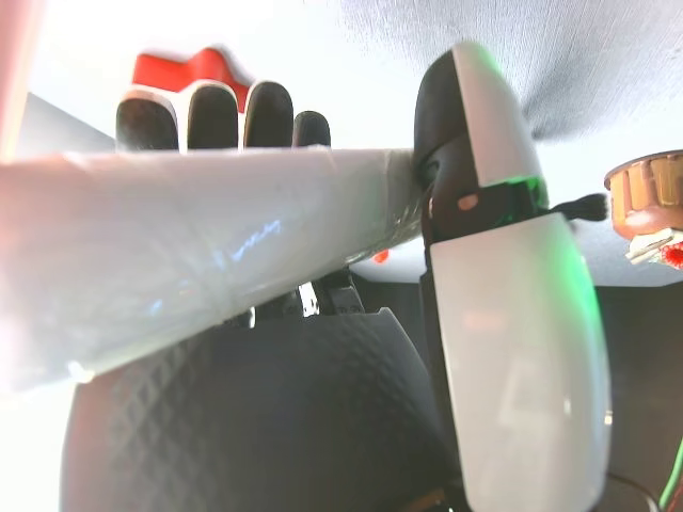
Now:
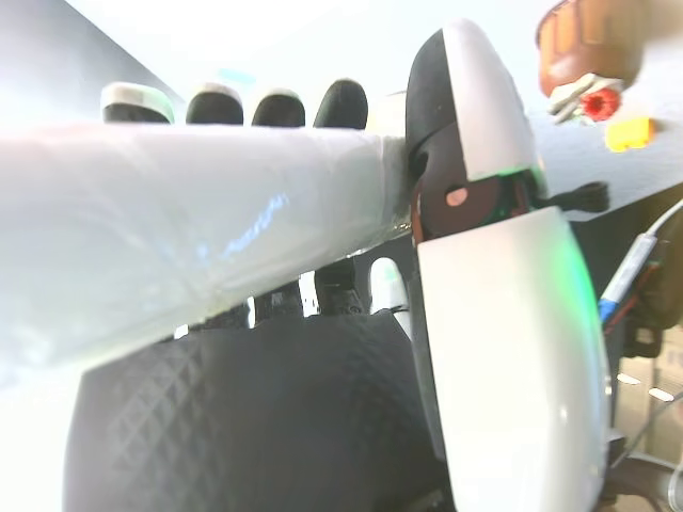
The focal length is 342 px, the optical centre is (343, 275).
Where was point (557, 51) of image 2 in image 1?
[632, 207]
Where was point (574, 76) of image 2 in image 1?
[652, 229]
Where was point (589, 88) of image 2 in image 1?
[668, 241]
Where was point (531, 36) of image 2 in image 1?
[601, 181]
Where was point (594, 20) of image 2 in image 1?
[668, 181]
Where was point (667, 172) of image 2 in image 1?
out of view
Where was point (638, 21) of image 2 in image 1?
out of view
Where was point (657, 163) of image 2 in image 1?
out of view
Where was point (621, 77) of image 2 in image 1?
out of view
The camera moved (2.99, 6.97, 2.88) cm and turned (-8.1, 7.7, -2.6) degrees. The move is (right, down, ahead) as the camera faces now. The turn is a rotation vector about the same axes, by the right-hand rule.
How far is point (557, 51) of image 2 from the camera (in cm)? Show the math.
In image 1: (632, 207)
Lens distortion: too large to triangulate
Depth by eye ≈ 20.1 cm
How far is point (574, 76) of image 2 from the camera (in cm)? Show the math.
In image 1: (652, 229)
Lens distortion: too large to triangulate
Depth by eye ≈ 19.8 cm
